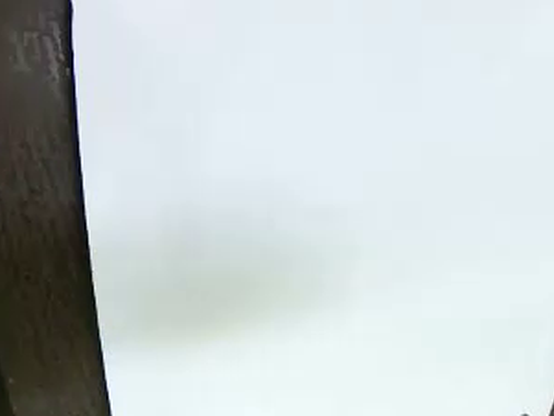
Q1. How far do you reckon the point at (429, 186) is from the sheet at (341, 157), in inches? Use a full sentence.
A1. The actual distance between the point at (429, 186) and the sheet at (341, 157) is close to 1.5 inches.

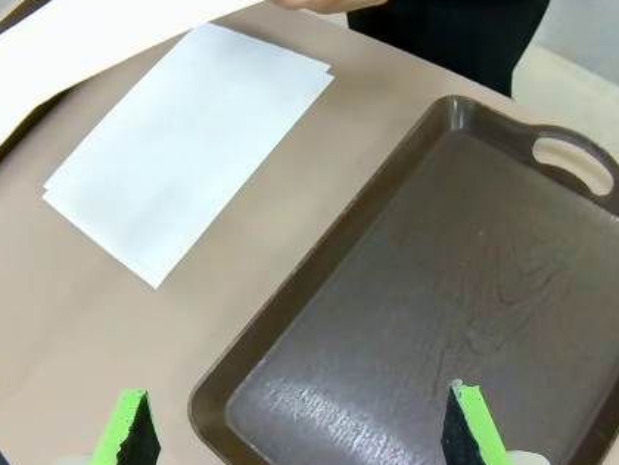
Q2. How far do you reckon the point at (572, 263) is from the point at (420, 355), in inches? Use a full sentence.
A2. The actual distance between the point at (572, 263) and the point at (420, 355) is close to 5.7 inches.

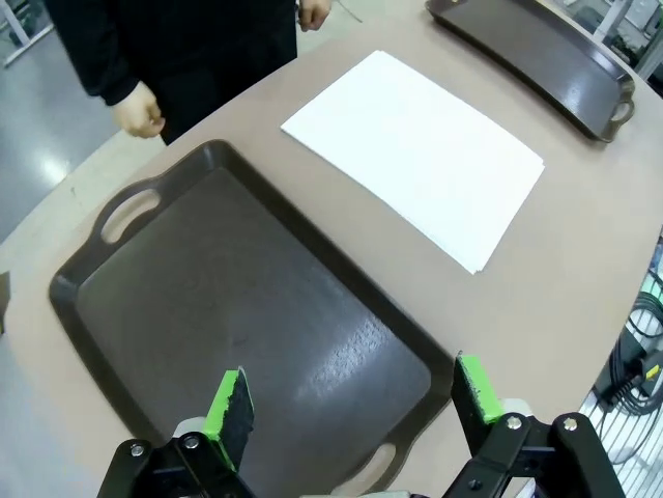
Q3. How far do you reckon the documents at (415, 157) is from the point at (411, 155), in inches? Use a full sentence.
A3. The actual distance between the documents at (415, 157) and the point at (411, 155) is close to 0.2 inches.

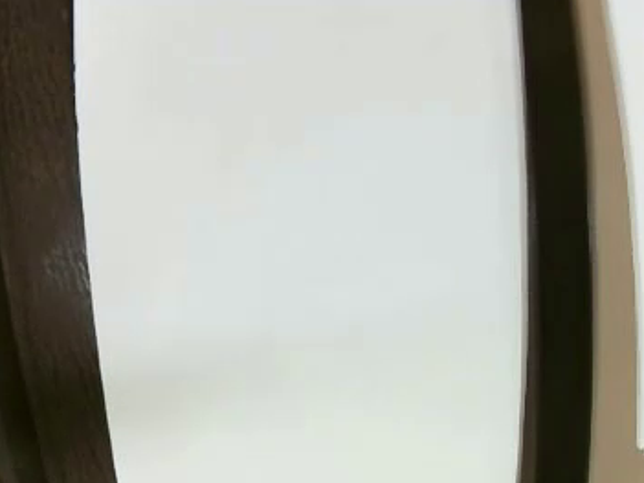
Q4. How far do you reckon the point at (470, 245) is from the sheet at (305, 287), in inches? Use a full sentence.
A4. The actual distance between the point at (470, 245) and the sheet at (305, 287) is close to 3.5 inches.

